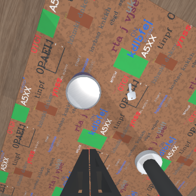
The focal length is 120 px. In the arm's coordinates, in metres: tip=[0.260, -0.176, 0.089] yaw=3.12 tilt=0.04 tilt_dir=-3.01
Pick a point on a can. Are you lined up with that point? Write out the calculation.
Can: pixel (83, 91)
Spot straight below the gripper: (84, 95)
Error right in the picture ≈ -0.002 m
Error up in the picture ≈ 0.009 m
Picture right, in the arm's axes = (cos(yaw), sin(yaw)) = (cos(3.12), sin(3.12)) = (-1.000, 0.022)
Picture up, in the arm's axes = (-sin(yaw), cos(yaw)) = (-0.022, -1.000)
Move = error right · picture right + error up · picture up = -0.002 · (-1.000, 0.022) + 0.009 · (-0.022, -1.000) = (0.002, -0.009) m
Target = tip + move = (0.260, -0.176) + (0.002, -0.009) = (0.262, -0.185) m
Length of the move = √(0.002² + (-0.009)²) = 0.009 m
Lined up (within 0.02 m)? 0.009 < 0.02, so yes
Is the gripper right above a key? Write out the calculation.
Key: pixel (131, 93)
Spot straight below the gripper: (84, 95)
Error right in the picture ≈ 0.142 m
Error up in the picture ≈ -0.026 m
Picture right, in the arm's axes = (cos(yaw), sin(yaw)) = (cos(3.12), sin(3.12)) = (-1.000, 0.022)
Picture up, in the arm's axes = (-sin(yaw), cos(yaw)) = (-0.022, -1.000)
Move = error right · picture right + error up · picture up = 0.142 · (-1.000, 0.022) + (-0.026) · (-0.022, -1.000) = (-0.141, 0.029) m
Target = tip + move = (0.260, -0.176) + (-0.141, 0.029) = (0.119, -0.147) m
Length of the move = √((-0.141)² + 0.029²) = 0.144 m
Lined up (within 0.02 m)? 0.144 ≥ 0.02, so no
